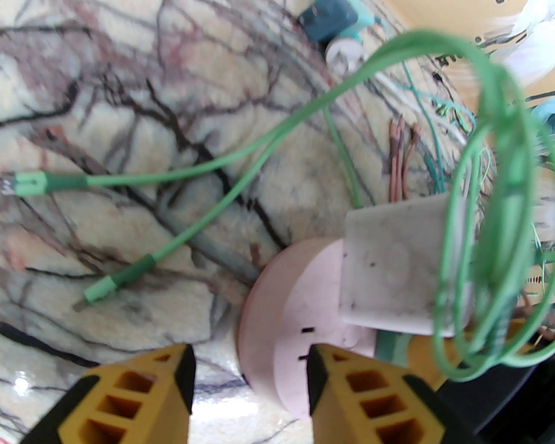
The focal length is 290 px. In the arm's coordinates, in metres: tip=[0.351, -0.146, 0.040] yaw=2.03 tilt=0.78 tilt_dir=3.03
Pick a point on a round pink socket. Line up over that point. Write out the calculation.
Round pink socket: pixel (278, 330)
Going straight down, the gripper lands at: (202, 327)
Error right in the image ≈ 0.020 m
Error up in the image ≈ 0.004 m
Image right, in the arm's axes = (cos(yaw), sin(yaw)) = (cos(2.03), sin(2.03)) = (-0.443, 0.896)
Image up, in the arm's axes = (-sin(yaw), cos(yaw)) = (-0.896, -0.443)
Move = error right × image right + error up × image up = 0.020 × (-0.443, 0.896) + 0.004 × (-0.896, -0.443) = (-0.012, 0.016) m
Target = tip + move = (0.351, -0.146) + (-0.012, 0.016) = (0.339, -0.130) m
Length of the move = √((-0.012)² + 0.016²) = 0.02000 m
Lined up already (within 0.02 m)? 0.02000 ≥ 0.02, so no
